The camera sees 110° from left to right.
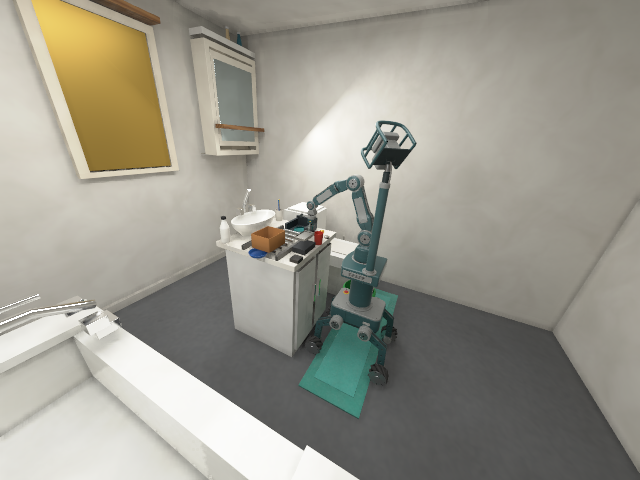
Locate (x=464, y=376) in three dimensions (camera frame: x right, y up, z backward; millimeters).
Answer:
(1107, -1045, -1723)

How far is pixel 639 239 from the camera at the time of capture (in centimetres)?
159.6

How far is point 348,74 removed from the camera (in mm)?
2234

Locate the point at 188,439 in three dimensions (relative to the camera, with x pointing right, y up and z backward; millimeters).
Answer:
(-522, -792, -893)

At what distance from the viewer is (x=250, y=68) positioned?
254.6 cm

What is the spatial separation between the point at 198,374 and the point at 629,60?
11.882 feet

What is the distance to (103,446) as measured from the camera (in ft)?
3.430

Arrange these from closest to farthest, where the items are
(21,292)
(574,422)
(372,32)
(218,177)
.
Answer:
(574,422)
(21,292)
(372,32)
(218,177)

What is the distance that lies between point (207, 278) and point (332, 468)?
237.5 centimetres

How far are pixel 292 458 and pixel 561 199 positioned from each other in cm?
260.2

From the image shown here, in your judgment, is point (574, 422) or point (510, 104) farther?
point (510, 104)

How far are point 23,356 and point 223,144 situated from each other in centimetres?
215.0

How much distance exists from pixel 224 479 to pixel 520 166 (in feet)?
9.118

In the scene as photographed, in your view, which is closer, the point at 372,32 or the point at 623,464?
the point at 623,464

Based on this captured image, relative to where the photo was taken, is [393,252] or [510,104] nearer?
[510,104]

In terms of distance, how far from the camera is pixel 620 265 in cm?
168.8

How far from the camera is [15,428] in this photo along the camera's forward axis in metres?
1.085

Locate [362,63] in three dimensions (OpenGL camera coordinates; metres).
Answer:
(0.406, 1.687, -2.151)

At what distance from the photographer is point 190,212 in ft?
8.445

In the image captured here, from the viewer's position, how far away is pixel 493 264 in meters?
2.245

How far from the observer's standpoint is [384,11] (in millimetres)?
1900

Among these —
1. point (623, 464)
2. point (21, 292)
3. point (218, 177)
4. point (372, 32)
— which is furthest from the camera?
point (218, 177)

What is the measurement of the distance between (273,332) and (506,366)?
6.250ft
